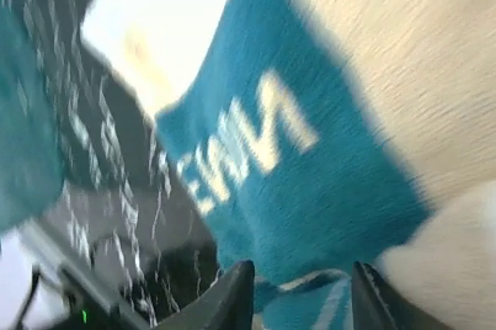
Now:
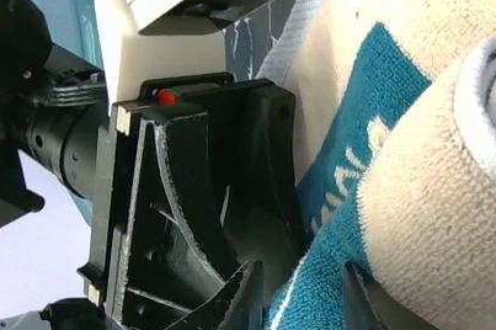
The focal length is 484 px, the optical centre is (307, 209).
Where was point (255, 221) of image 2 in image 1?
hidden
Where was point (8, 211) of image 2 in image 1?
out of view
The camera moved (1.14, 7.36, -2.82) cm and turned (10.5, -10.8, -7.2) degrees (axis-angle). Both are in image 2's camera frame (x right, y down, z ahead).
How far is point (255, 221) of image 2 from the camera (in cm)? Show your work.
In image 1: hidden, so can't triangulate
Depth by eye ~ 21.8 cm
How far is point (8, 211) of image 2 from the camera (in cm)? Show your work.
In image 1: out of view, so can't triangulate
Depth by eye ~ 23.8 cm
